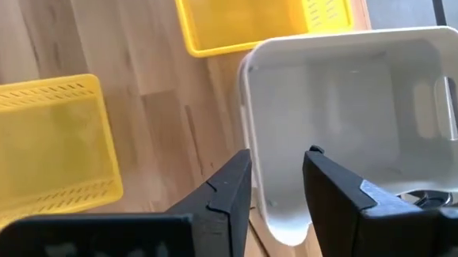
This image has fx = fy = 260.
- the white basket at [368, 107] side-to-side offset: Right 5.1 inches.
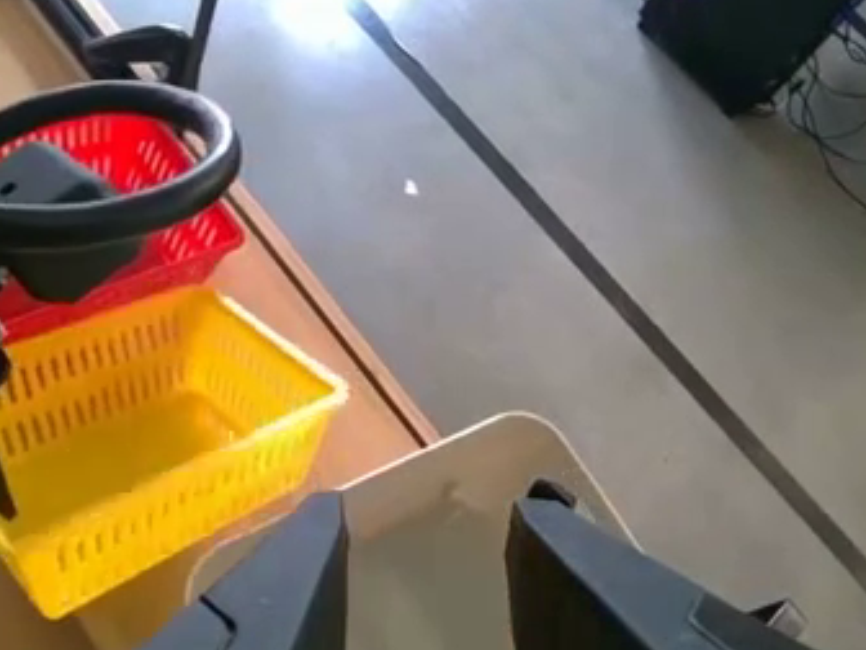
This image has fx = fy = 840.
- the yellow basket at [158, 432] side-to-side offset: Left 4.5 inches.
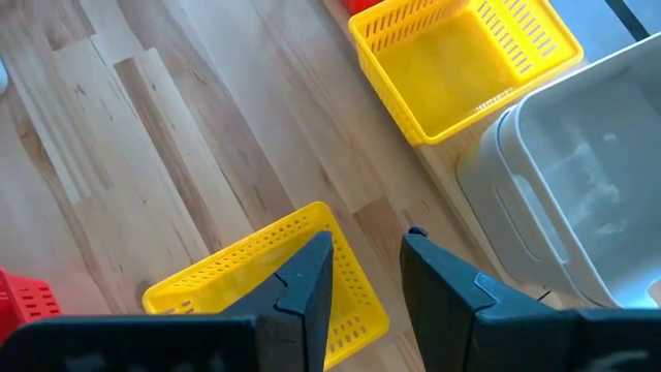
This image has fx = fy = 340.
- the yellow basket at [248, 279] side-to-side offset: Left 3.6 inches.
